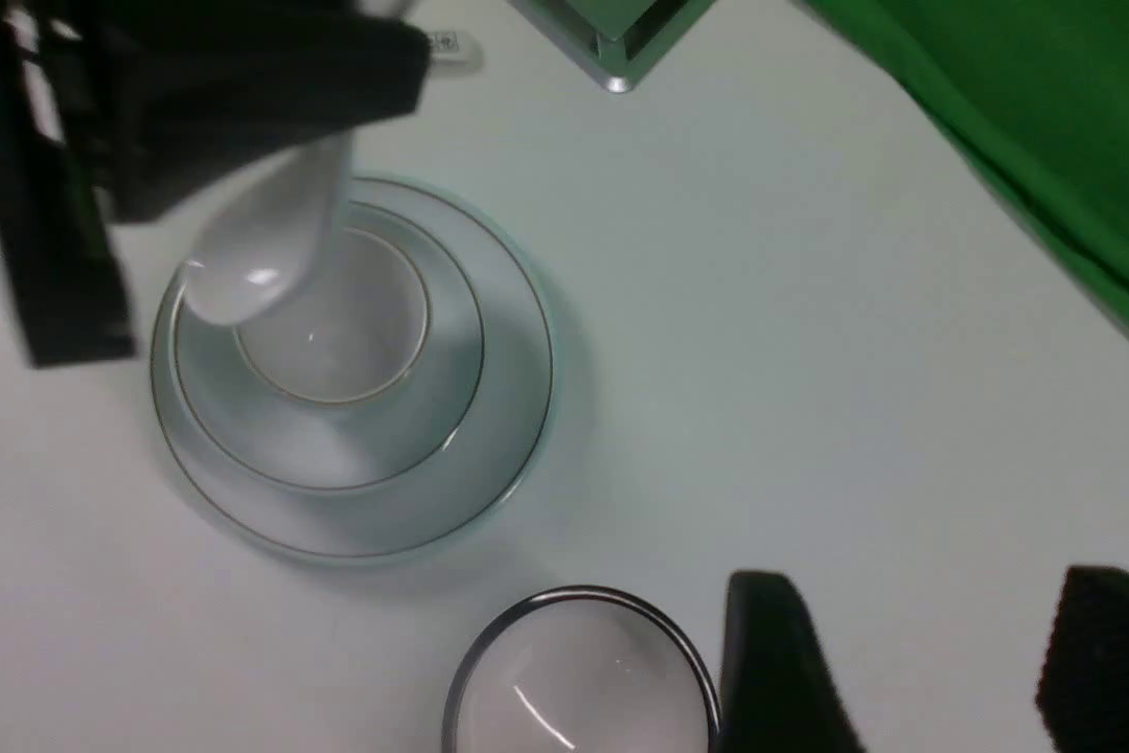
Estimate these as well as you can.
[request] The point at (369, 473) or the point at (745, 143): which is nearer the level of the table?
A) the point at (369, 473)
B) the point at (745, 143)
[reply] B
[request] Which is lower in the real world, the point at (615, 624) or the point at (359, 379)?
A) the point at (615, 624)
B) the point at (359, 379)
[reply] A
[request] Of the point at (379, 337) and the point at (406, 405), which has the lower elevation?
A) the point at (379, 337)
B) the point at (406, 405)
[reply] B
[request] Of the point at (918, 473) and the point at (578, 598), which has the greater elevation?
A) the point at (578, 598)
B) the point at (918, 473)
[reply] A
